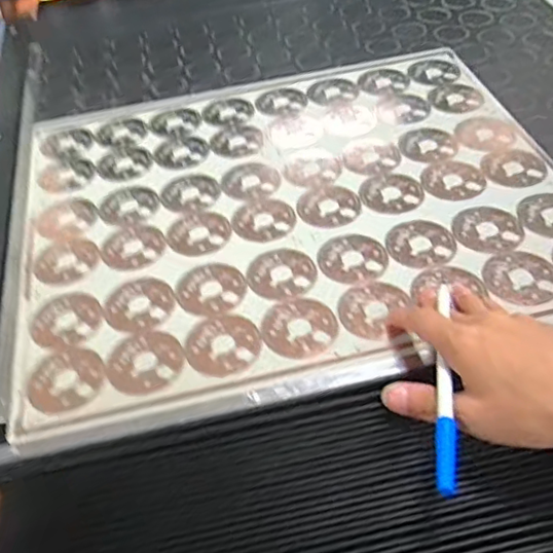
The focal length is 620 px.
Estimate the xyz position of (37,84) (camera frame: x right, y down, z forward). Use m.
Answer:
(-0.296, -0.237, 0.763)

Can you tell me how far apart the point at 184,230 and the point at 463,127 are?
0.305 metres

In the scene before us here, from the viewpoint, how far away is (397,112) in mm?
671

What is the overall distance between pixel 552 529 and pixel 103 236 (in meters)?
0.419

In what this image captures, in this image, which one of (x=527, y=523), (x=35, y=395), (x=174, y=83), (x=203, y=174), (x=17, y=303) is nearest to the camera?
(x=527, y=523)

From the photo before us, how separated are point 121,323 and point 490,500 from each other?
0.296 metres

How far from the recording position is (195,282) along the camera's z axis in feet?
1.712

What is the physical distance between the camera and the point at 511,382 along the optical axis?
360 mm

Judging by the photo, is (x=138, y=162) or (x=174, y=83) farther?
(x=174, y=83)

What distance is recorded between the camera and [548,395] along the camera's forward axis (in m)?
0.345

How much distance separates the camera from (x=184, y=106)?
71.0cm

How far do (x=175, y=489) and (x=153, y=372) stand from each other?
0.095 meters

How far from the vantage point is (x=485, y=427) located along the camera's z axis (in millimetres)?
371

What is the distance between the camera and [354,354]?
1.527 feet

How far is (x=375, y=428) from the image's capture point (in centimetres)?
41.0

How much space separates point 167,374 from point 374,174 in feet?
0.920

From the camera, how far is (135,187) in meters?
0.617

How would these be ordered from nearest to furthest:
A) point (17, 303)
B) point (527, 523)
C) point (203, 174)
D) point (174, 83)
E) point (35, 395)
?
point (527, 523) < point (35, 395) < point (17, 303) < point (203, 174) < point (174, 83)

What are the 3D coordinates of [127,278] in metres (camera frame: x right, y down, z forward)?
(-0.128, 0.001, 0.532)

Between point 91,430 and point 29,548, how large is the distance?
0.084m

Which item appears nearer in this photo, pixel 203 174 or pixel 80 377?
pixel 80 377

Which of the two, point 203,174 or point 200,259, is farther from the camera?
point 203,174

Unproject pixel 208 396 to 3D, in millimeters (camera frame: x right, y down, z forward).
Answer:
(-49, 85, 443)
